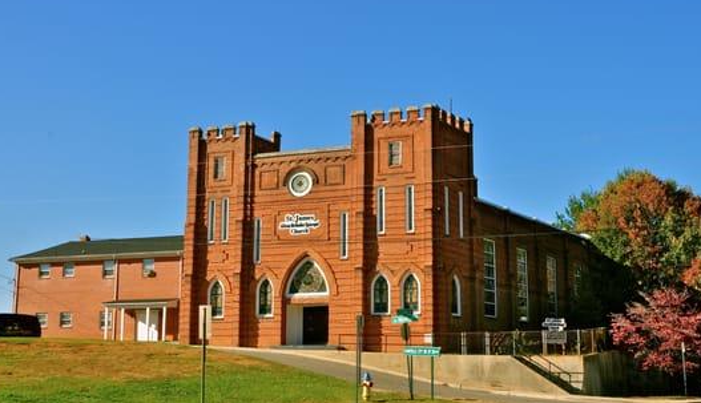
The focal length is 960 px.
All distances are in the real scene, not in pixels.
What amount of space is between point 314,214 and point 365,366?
9512 mm

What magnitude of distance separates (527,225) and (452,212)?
1226 cm

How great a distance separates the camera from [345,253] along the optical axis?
47.9m

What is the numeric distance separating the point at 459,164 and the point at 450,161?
1101mm

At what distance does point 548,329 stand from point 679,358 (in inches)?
453

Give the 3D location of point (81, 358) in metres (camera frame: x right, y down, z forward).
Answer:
(-9.98, 5.83, 35.87)

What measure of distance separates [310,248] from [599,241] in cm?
2374

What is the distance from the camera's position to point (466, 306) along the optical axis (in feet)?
159

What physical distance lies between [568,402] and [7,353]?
21191mm

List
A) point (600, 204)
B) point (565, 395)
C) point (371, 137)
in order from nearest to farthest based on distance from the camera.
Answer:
1. point (565, 395)
2. point (371, 137)
3. point (600, 204)

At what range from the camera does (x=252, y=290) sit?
49.6 metres

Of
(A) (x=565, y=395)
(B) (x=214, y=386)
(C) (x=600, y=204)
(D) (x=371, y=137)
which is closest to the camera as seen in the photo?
(B) (x=214, y=386)

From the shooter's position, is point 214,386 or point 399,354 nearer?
point 214,386

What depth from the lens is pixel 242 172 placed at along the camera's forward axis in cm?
5074

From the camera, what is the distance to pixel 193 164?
5212 cm

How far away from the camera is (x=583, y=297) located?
57251 mm

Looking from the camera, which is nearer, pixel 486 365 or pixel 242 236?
pixel 486 365

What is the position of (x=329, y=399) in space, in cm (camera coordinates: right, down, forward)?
(-66, 617, 3000)

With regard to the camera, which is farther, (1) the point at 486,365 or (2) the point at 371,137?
(2) the point at 371,137

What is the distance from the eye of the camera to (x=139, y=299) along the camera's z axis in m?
58.1

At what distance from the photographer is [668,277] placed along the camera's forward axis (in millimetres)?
58393

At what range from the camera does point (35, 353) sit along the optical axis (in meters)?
36.7

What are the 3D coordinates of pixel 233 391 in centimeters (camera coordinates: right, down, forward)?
(-371, 603, 3058)
